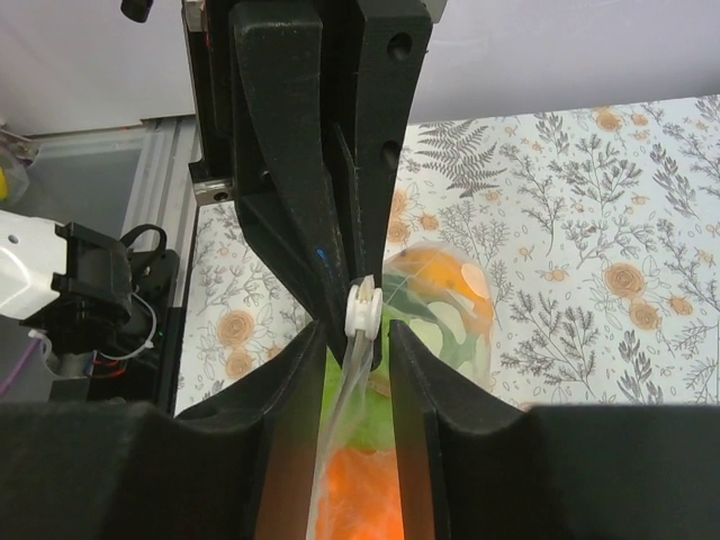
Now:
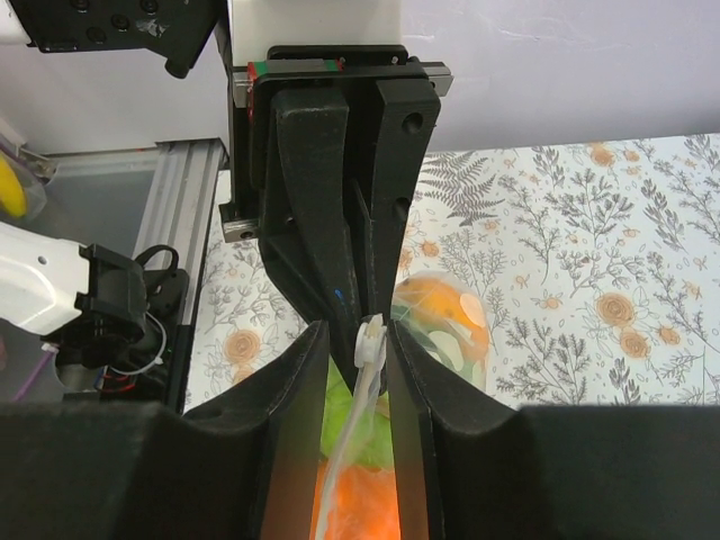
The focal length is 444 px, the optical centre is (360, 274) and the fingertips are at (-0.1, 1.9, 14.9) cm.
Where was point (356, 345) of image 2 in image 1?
[347, 314]
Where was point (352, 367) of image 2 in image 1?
[342, 338]
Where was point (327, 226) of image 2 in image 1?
[305, 174]
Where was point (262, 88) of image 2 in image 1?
[216, 1]
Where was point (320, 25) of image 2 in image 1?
out of view
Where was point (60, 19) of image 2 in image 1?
out of view
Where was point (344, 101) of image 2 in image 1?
[316, 15]
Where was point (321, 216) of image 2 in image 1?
[296, 162]
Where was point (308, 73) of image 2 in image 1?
out of view
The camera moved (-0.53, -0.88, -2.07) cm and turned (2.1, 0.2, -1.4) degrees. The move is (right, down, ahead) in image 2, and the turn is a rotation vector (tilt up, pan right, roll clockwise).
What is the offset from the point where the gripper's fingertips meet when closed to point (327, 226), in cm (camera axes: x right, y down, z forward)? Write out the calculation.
Same point in image 1: (305, 174)
Lens distortion: small
With the camera's turn undone = (305, 174) rotated by (-2.1, -0.2, 1.4) degrees = (306, 190)
Disparity in y = 190 - 226 = -36 px
Pixels from centre = 190 - 274 = -84 px
Depth = (focal length * move down - pixels from centre * move ahead) / disparity = (444 * (-0.88) - (-84) * (-2.07)) / (-36) = (-390.72 - 173.88) / (-36) = -564.6 / (-36) = 15.7 cm
Right of the camera = (x - centre x) * depth / focal length = (327 - 360) * 15.7 / 444 = -1.2 cm
Down from the camera = (y - centre y) * depth / focal length = (226 - 274) * 15.7 / 444 = -1.7 cm
From the fingertips = (right, down, depth) - fingertips = (-1.2, -1.7, 15.7) - (-0.1, 1.9, 14.9) = (-1.1, -3.6, 0.8) cm
Between the fingers? no
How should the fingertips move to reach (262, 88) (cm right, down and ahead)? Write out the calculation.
Same point in image 1: (216, 1)
Lens distortion: small
With the camera's turn undone = (216, 1) rotated by (-2.1, -0.2, 1.4) degrees = (224, 19)
Disparity in y = 19 - 88 = -69 px
Pixels from centre = 19 - 274 = -255 px
Depth = (focal length * move down - pixels from centre * move ahead) / disparity = (444 * (-0.88) - (-255) * (-2.07)) / (-69) = (-390.72 - 527.85) / (-69) = -918.57 / (-69) = 13.3 cm
Right of the camera = (x - centre x) * depth / focal length = (262 - 360) * 13.3 / 444 = -2.9 cm
Down from the camera = (y - centre y) * depth / focal length = (88 - 274) * 13.3 / 444 = -5.6 cm
From the fingertips = (right, down, depth) - fingertips = (-2.9, -5.6, 13.3) - (-0.1, 1.9, 14.9) = (-2.8, -7.5, -1.6) cm
Between the fingers? no
